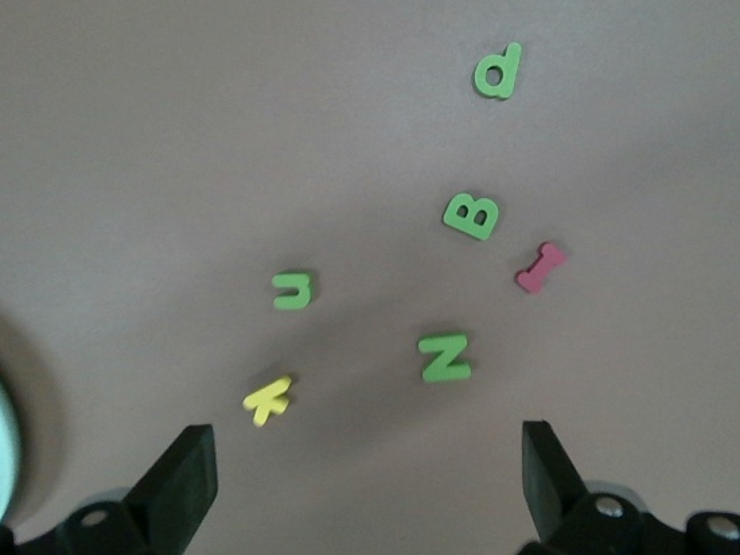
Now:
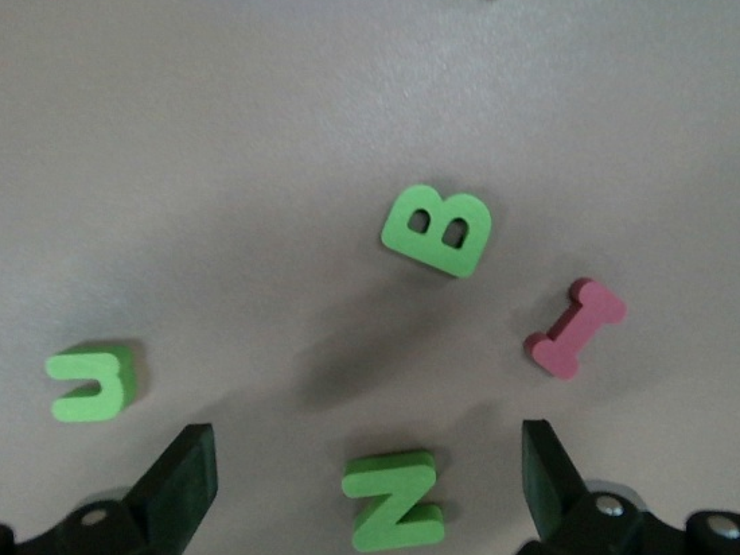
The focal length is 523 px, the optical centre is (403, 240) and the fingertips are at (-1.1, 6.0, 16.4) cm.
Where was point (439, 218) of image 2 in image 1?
[472, 210]
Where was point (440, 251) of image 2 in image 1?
[472, 226]
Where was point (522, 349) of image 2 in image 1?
[513, 277]
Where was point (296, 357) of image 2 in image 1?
[396, 280]
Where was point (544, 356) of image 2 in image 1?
[523, 281]
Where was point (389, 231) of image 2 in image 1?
[447, 215]
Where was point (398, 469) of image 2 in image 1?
[448, 337]
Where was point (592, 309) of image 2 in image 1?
[549, 257]
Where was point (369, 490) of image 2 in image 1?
[432, 348]
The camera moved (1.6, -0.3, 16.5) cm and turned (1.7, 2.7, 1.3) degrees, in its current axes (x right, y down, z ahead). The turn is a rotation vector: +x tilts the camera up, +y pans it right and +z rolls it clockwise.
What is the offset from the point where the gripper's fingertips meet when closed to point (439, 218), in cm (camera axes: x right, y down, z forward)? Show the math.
Same point in image 1: (472, 210)
Lens distortion: small
Without the rotation = (472, 210) rotated by (-1.7, -2.7, -1.3) degrees = (446, 224)
Parallax in x = 446 - 439 = 7 px, too small to triangulate
Depth by eye ≈ 16.0 cm
Right of the camera = (x - centre x) × depth / focal length = (439 - 403) × 16.0 / 523 = 1.1 cm
Down from the camera = (y - centre y) × depth / focal length = (218 - 240) × 16.0 / 523 = -0.7 cm
From the fingertips = (right, down, depth) - fingertips = (1.1, -0.7, 16.0) - (-1.1, 6.0, 16.4) = (2.2, -6.7, -0.4) cm
Between the fingers? no
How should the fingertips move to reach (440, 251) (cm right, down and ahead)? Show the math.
Same point in image 1: (472, 226)
Lens distortion: small, but the point shifts too little to triangulate reliably
Depth by eye ≈ 16.1 cm
Right of the camera = (x - centre x) × depth / focal length = (440 - 403) × 16.1 / 523 = 1.1 cm
Down from the camera = (y - centre y) × depth / focal length = (251 - 240) × 16.1 / 523 = 0.3 cm
From the fingertips = (right, down, depth) - fingertips = (1.1, 0.3, 16.1) - (-1.1, 6.0, 16.4) = (2.2, -5.7, -0.3) cm
Between the fingers? no
